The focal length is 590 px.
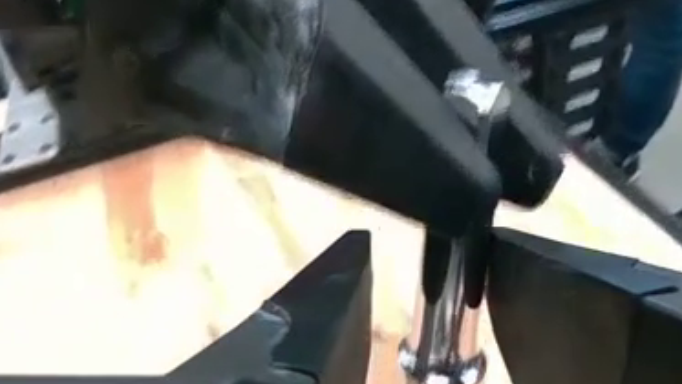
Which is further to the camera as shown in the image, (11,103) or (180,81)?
(11,103)

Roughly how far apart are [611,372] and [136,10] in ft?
0.303

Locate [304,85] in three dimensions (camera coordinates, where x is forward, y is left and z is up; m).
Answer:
(0.095, 0.006, 0.017)

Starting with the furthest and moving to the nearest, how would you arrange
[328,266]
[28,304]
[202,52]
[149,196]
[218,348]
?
[149,196], [28,304], [202,52], [328,266], [218,348]

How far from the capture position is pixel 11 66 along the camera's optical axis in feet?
1.667

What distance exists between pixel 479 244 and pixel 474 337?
0.020m

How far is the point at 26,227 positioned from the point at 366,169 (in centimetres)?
48.2

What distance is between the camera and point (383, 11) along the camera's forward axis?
11.5 centimetres

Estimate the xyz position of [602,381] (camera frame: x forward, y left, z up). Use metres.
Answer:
(0.067, -0.030, -0.022)

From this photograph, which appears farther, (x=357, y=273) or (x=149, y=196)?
(x=149, y=196)

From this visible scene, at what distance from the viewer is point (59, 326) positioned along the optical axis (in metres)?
0.415

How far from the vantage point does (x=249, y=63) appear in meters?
0.106

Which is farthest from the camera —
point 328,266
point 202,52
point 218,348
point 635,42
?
point 635,42

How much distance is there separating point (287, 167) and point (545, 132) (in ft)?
0.146

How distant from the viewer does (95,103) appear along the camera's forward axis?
11.2cm

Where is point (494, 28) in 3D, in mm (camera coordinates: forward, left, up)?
(623, -167, 178)

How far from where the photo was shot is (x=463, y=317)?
0.342 ft

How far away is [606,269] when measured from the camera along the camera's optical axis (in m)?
0.072

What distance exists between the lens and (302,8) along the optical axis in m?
0.090

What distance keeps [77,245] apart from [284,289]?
0.440 metres

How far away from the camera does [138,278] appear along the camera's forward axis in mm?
440

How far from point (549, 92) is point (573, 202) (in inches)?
11.45

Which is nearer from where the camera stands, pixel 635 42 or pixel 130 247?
pixel 130 247
